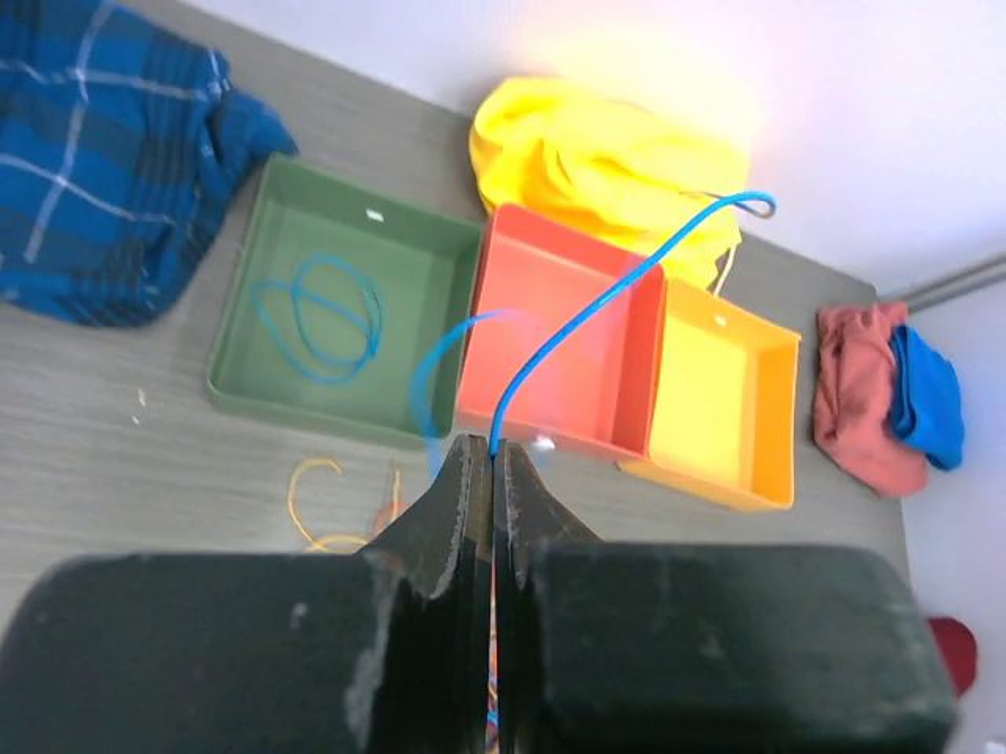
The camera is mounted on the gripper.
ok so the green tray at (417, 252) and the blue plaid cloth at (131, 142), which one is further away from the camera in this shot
green tray
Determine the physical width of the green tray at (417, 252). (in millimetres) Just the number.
178
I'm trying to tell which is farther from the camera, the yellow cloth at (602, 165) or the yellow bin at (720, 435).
yellow bin
